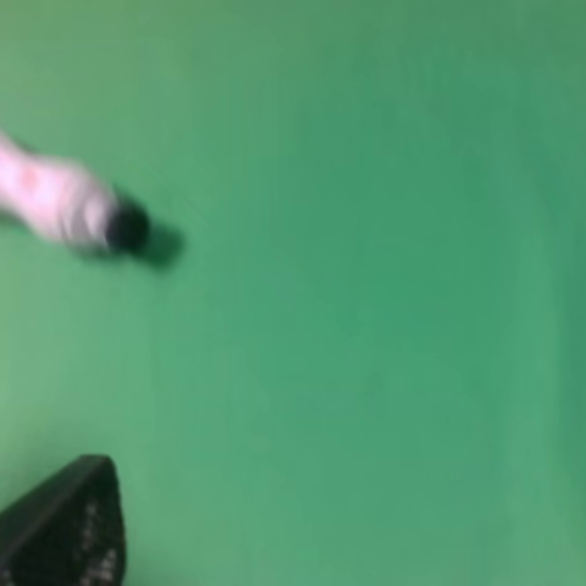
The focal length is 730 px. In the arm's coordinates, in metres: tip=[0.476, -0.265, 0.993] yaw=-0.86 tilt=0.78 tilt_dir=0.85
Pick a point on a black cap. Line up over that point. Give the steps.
Black cap: at (127, 228)
Where the gripper would land: (453, 552)
Offset right in the picture ~ -0.165 m
Offset up in the picture ~ 0.165 m
Picture right, in the arm's axes = (cos(yaw), sin(yaw)) = (cos(-0.86), sin(-0.86)) = (0.652, -0.758)
Picture up, in the arm's axes = (-sin(yaw), cos(yaw)) = (0.758, 0.652)
Move = offset right * picture right + offset up * picture up = -0.165 * (0.652, -0.758) + 0.165 * (0.758, 0.652) = (0.017, 0.233) m
New position = tip + move = (0.476, -0.265) + (0.017, 0.233) = (0.493, -0.032) m
Length of the move = sqrt(0.017**2 + 0.233**2) = 0.234 m
Lined up before the move (within 0.02 m)? 0.234 >= 0.02, so no
